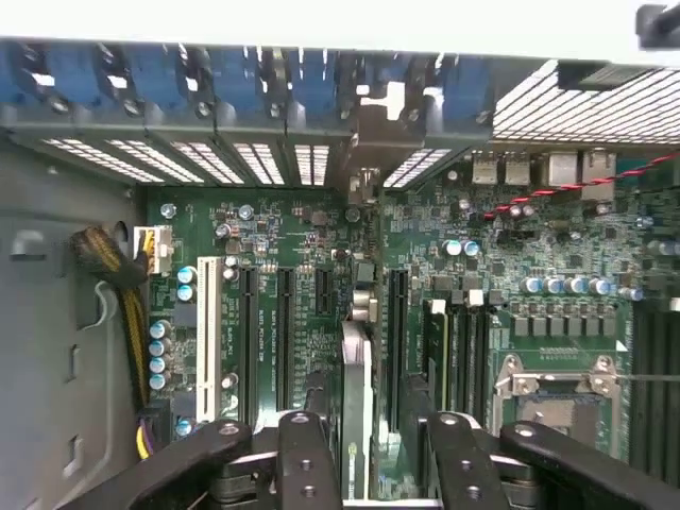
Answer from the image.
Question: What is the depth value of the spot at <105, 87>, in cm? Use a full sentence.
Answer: The spot at <105, 87> lies at roughly 11.1 centimetres from the camera.

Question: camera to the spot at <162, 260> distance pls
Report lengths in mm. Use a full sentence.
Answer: The spot at <162, 260> lies at roughly 211 millimetres from the camera.

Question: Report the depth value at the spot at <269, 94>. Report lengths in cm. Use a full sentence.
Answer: The depth of the spot at <269, 94> is 11.9 centimetres.

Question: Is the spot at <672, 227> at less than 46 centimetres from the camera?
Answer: Yes

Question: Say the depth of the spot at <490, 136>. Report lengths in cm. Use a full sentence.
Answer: The estimated depth of the spot at <490, 136> from the camera is 12.7 centimetres.

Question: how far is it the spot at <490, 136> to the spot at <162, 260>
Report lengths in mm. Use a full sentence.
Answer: The distance separating the spot at <490, 136> and the spot at <162, 260> is roughly 164 millimetres.

